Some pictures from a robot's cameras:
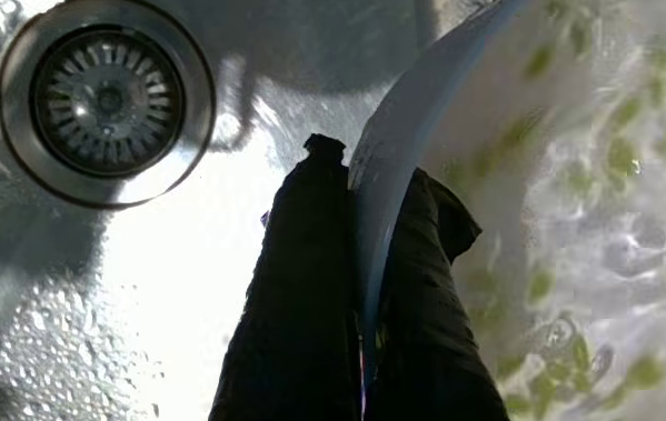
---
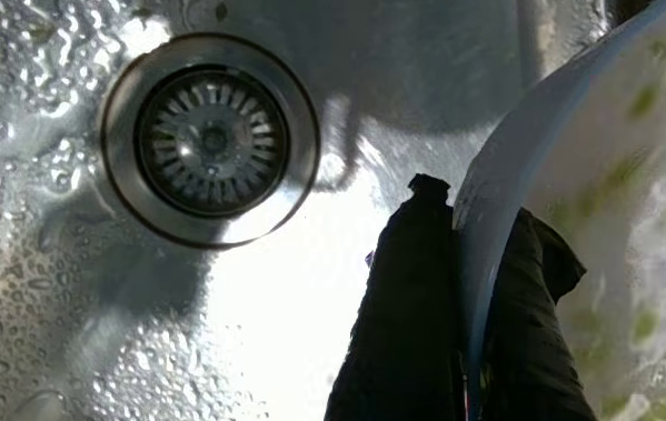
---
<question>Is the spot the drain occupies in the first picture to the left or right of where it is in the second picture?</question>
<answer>left</answer>
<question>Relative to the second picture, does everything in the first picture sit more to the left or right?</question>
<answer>left</answer>
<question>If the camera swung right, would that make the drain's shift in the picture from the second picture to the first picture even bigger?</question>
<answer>yes</answer>
